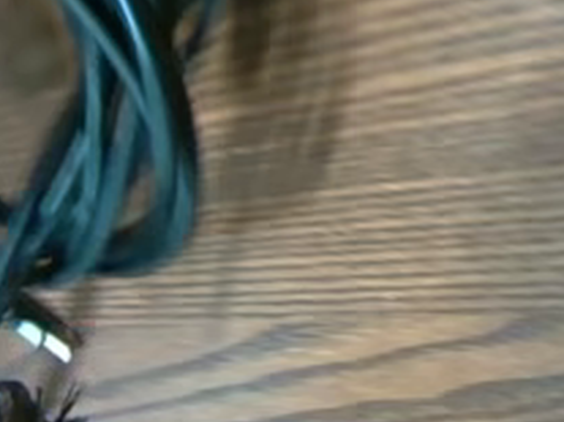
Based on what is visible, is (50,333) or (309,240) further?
(50,333)

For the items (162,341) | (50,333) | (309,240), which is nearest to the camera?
(309,240)

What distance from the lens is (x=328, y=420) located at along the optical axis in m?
0.238

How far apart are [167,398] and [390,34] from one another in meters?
0.151

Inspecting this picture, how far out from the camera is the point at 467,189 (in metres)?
0.179

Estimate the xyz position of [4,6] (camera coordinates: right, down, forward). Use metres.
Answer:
(-0.077, -0.059, 0.262)

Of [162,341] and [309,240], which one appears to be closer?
[309,240]

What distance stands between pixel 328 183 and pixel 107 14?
2.52 inches

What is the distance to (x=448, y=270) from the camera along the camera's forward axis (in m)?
0.191

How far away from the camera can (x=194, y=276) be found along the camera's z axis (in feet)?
0.825

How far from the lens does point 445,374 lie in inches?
8.03

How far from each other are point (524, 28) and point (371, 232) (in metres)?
0.064

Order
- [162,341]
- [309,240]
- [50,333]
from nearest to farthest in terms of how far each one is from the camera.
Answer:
1. [309,240]
2. [162,341]
3. [50,333]

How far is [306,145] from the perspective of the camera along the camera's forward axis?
20.5 centimetres

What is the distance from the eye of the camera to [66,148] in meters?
0.192

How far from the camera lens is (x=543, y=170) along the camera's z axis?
16.6 cm

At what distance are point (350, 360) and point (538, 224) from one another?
70mm

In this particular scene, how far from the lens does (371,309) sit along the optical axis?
212mm

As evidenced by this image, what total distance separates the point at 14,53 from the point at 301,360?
0.121m

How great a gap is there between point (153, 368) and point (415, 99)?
0.460 ft

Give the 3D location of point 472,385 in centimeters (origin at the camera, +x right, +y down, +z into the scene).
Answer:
(4.3, 3.9, 20.0)

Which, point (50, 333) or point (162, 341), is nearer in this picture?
point (162, 341)

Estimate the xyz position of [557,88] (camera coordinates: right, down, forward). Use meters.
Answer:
(0.051, -0.022, 0.157)
